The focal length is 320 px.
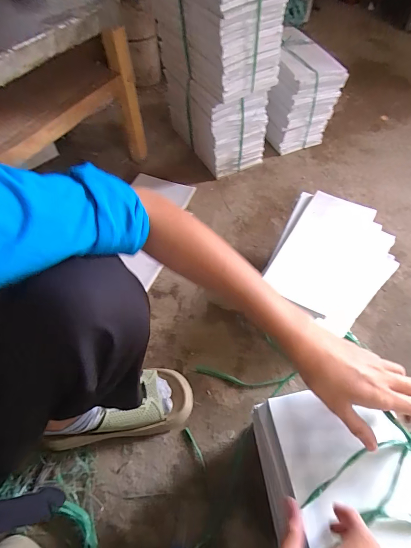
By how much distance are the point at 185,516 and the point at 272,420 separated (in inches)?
11.13

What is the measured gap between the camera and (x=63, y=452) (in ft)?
1.831

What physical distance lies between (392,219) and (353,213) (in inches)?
10.30

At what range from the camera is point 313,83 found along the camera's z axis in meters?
0.778

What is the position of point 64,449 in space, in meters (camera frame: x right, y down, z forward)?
(-0.223, 0.281, 0.555)

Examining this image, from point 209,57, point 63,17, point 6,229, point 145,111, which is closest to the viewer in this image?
point 6,229

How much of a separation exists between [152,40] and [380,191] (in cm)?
84.7

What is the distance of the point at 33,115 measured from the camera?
2.024ft

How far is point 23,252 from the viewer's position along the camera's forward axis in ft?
0.748

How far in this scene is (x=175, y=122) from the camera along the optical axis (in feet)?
3.234

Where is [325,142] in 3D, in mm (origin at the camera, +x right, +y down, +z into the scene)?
(394, -432, 987)

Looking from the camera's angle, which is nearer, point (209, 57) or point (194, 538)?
point (194, 538)

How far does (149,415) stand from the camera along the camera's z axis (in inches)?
21.24

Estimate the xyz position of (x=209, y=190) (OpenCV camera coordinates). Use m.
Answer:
(0.014, -0.233, 0.870)

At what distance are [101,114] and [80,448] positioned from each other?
93.1 cm

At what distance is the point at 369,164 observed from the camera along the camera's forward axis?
922 mm

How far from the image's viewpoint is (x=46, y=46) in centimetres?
56.2

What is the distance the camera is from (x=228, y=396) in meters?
0.581

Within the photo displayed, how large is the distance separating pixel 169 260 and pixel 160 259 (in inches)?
0.51

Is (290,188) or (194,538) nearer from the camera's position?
(194,538)

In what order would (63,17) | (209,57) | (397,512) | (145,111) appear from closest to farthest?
1. (397,512)
2. (63,17)
3. (209,57)
4. (145,111)

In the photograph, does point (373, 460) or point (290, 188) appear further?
point (290, 188)

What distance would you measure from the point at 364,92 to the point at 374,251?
837 mm
